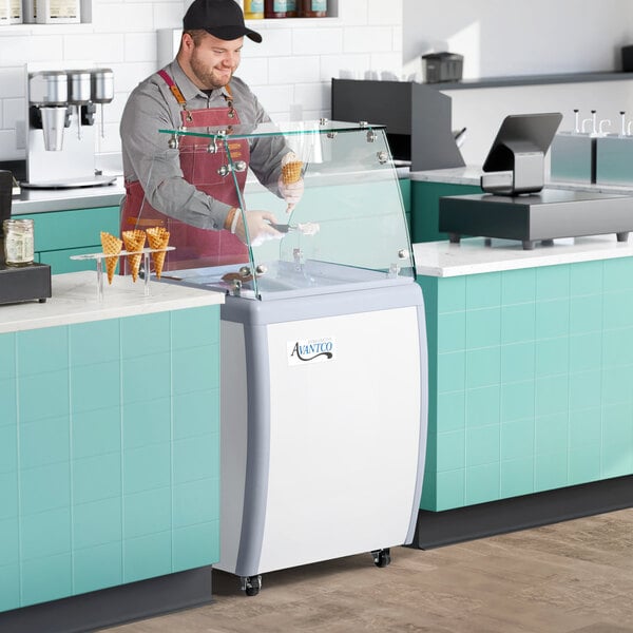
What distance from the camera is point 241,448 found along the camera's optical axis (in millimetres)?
5605

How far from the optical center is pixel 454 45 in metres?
12.2

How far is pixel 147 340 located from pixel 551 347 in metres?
1.67

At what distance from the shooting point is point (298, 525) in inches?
226

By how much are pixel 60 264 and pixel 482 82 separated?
13.8 feet

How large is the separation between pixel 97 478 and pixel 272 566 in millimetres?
739

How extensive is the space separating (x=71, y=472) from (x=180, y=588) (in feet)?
2.10

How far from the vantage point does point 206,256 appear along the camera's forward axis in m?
5.82

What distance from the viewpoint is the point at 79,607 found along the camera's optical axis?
17.4 feet

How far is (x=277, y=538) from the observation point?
5716 millimetres

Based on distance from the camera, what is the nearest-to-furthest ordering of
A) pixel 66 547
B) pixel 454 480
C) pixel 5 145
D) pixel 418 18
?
pixel 66 547 < pixel 454 480 < pixel 5 145 < pixel 418 18

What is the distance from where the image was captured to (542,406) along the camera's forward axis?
21.4 feet

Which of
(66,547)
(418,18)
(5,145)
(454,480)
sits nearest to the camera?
(66,547)

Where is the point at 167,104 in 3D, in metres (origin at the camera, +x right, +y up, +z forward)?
(-0.43, 0.61, 6.48)

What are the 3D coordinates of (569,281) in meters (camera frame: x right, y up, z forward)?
(0.74, 0.10, 6.53)

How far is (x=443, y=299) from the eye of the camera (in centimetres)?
613

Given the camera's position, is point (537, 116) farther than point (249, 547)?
Yes

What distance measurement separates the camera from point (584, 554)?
626cm

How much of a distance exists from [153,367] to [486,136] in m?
7.47

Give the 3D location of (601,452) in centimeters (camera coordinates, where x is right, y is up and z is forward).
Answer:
(87, -41, 678)

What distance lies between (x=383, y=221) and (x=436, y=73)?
229 inches

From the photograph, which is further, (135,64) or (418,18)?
(418,18)

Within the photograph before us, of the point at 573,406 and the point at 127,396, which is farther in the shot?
the point at 573,406
